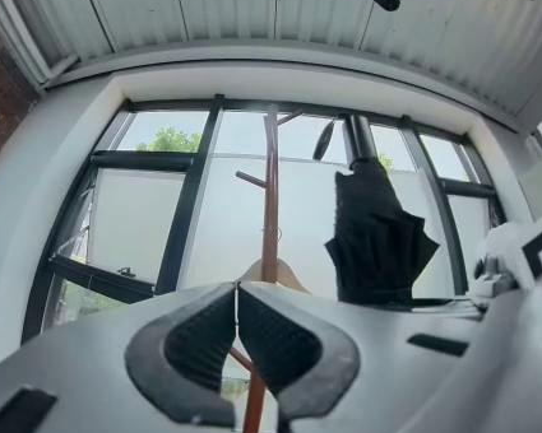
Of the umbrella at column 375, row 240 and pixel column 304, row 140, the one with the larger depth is pixel column 304, row 140.
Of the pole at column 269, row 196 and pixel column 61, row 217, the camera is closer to the pole at column 269, row 196.
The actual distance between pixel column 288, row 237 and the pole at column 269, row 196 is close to 67.3cm.
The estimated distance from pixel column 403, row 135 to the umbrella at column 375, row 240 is 184.5cm.
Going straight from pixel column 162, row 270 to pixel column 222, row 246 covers 33.4cm.
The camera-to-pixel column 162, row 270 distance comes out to 81.7cm.
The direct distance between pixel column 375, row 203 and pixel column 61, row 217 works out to 155.6cm.
